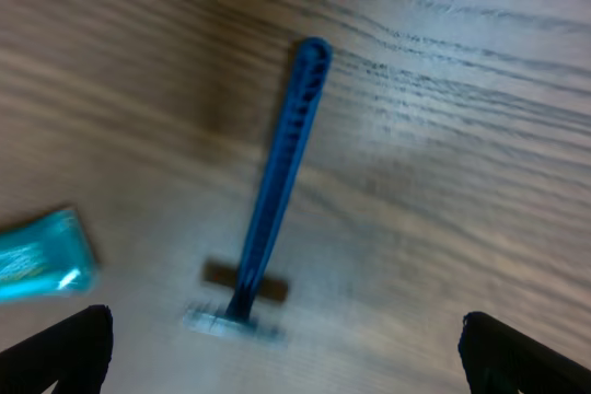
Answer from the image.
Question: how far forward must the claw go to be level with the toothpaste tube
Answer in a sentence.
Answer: Along the tool axis, the toothpaste tube sits beyond the tool tip by 45mm.

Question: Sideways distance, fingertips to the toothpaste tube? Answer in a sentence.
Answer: Measured left/right from the fingertips, the toothpaste tube sits 104mm left.

